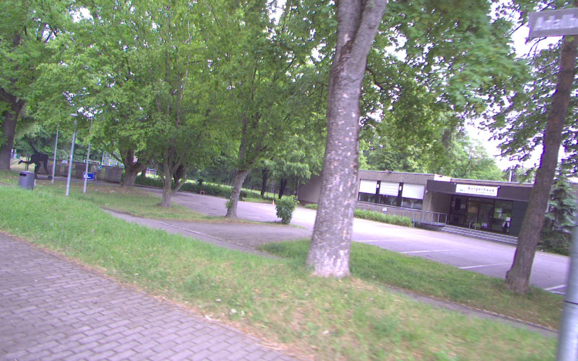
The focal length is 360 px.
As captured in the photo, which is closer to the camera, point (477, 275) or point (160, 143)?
point (477, 275)

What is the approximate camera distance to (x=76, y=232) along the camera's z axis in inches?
249

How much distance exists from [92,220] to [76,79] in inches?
394

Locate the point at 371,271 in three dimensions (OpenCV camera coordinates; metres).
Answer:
(2.43, 2.55, 10.41)

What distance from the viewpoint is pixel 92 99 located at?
15117 mm

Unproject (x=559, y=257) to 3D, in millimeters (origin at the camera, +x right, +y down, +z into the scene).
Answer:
(14326, 3942, 18564)

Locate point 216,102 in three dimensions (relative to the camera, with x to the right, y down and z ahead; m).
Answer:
(-3.92, -4.04, 19.96)

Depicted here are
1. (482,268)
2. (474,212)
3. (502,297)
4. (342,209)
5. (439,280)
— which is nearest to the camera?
(342,209)

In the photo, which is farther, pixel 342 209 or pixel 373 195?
pixel 373 195

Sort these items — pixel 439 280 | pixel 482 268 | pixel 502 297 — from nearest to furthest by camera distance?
pixel 502 297 < pixel 439 280 < pixel 482 268

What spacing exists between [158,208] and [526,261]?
16111 millimetres

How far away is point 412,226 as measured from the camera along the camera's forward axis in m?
28.4

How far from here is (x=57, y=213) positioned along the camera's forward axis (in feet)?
25.8

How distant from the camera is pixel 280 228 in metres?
17.4

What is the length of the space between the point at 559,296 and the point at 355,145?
27.7ft

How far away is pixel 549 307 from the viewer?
8658 mm

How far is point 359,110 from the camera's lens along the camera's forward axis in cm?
554

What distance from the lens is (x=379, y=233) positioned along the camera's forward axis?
21.7 m

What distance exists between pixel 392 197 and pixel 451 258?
1850 centimetres

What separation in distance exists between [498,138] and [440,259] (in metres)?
4.91

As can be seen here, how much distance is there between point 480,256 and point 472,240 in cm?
724

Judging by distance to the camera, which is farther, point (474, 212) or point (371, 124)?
point (474, 212)

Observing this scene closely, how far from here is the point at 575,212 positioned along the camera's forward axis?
68.0ft
